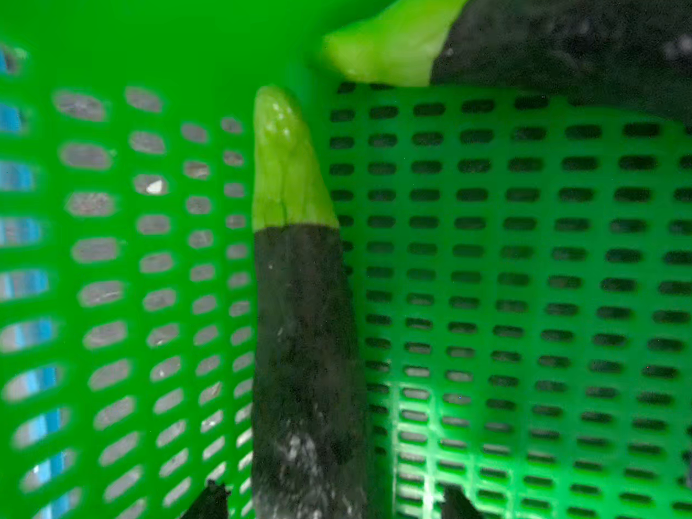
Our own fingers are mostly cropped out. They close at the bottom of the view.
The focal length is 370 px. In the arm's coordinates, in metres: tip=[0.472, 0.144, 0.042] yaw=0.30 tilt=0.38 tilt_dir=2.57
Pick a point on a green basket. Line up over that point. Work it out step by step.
Green basket: pixel (578, 250)
Going straight down, the gripper lands at: (339, 505)
Offset right in the image ≈ 0.056 m
Offset up in the image ≈ 0.061 m
Image right, in the arm's axes = (cos(yaw), sin(yaw)) = (cos(0.30), sin(0.30)) = (0.955, 0.296)
Image up, in the arm's axes = (-sin(yaw), cos(yaw)) = (-0.296, 0.955)
Move = offset right · image right + offset up · image up = 0.056 · (0.955, 0.296) + 0.061 · (-0.296, 0.955) = (0.035, 0.075) m
Goal = tip + move = (0.472, 0.144) + (0.035, 0.075) = (0.507, 0.219) m
Length of the move = √(0.035² + 0.075²) = 0.083 m
Lined up to begin with (within 0.02 m)? 0.083 ≥ 0.02, so no
